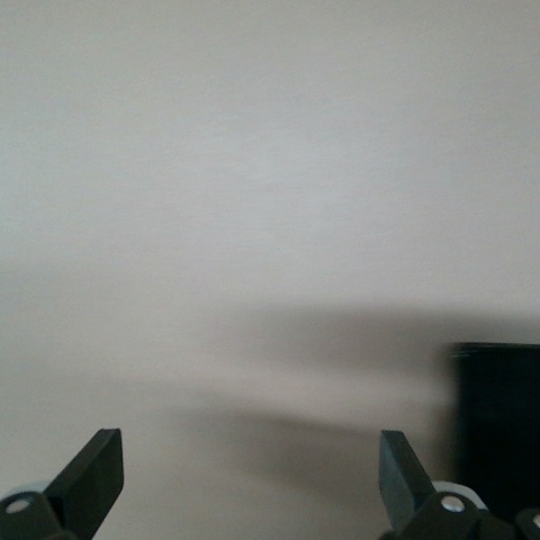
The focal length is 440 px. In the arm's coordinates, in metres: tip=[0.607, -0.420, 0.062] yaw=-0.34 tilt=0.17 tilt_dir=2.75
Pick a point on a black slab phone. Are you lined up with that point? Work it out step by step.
Black slab phone: pixel (532, 432)
Spot straight below the gripper: (282, 379)
Offset right in the image ≈ 0.113 m
Offset up in the image ≈ -0.008 m
Image right, in the arm's axes = (cos(yaw), sin(yaw)) = (cos(-0.34), sin(-0.34)) = (0.943, -0.333)
Image up, in the arm's axes = (-sin(yaw), cos(yaw)) = (0.333, 0.943)
Move = offset right × image right + offset up × image up = 0.113 × (0.943, -0.333) + (-0.008) × (0.333, 0.943) = (0.104, -0.045) m
Target = tip + move = (0.607, -0.420) + (0.104, -0.045) = (0.711, -0.465) m
Length of the move = √(0.104² + (-0.045)²) = 0.113 m
Lined up (within 0.02 m)? 0.113 ≥ 0.02, so no
